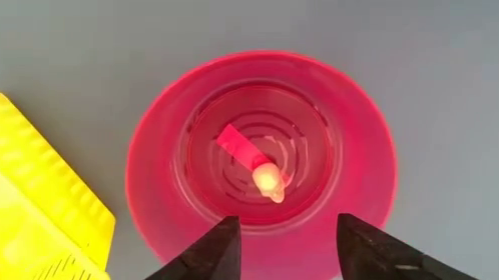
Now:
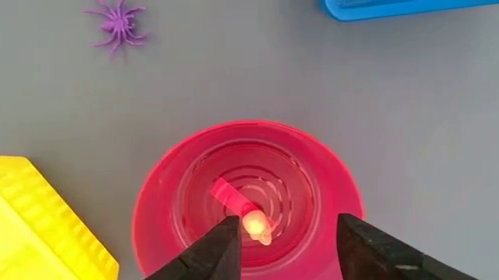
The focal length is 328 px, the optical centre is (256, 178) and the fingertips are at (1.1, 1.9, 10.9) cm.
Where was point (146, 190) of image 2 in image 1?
[141, 136]
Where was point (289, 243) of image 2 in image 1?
[303, 201]
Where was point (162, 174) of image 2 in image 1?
[159, 118]
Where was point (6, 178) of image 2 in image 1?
out of view
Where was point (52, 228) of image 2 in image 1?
[34, 176]
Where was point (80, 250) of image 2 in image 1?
[69, 203]
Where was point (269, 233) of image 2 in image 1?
[281, 189]
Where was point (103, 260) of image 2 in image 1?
[96, 214]
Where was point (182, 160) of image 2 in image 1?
[184, 102]
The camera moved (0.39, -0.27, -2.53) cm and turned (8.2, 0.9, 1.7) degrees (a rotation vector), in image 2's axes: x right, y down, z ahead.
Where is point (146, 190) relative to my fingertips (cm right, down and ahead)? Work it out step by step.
In image 1: (141, 136)
Lens distortion: small, but the parallax is too slight for a reliable depth
Depth by eye ≈ 15.7 cm
Right of the camera = (x - centre x) * depth / focal length = (146 - 256) * 15.7 / 328 = -5.3 cm
Down from the camera = (y - centre y) * depth / focal length = (190 - 178) * 15.7 / 328 = 0.6 cm
Offset = (right, down, depth) - fingertips = (-5.3, 0.6, 15.7) - (1.1, 1.9, 10.9) = (-6.4, -1.3, 4.8) cm
Is that point where the fingertips would close? no
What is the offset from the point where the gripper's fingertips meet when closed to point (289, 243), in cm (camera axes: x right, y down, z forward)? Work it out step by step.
In image 1: (303, 201)
Lens distortion: small
Without the rotation = (303, 201) rotated by (-8.2, -0.9, -1.7) degrees = (300, 248)
Shift in x = 300 - 289 = 11 px
Pixels from centre = 300 - 256 = 44 px
Depth = (focal length * move right - pixels from centre * move ahead) / shift = (328 * 0.39 - 44 * (-2.53)) / 11 = (127.92 - (-111.32)) / 11 = 239.24 / 11 = 21.7 cm
Right of the camera = (x - centre x) * depth / focal length = (289 - 256) * 21.7 / 328 = 2.2 cm
Down from the camera = (y - centre y) * depth / focal length = (243 - 178) * 21.7 / 328 = 4.3 cm
Offset = (right, down, depth) - fingertips = (2.2, 4.3, 21.7) - (1.1, 1.9, 10.9) = (1.1, 2.4, 10.8) cm
Is that point where the fingertips would close? no
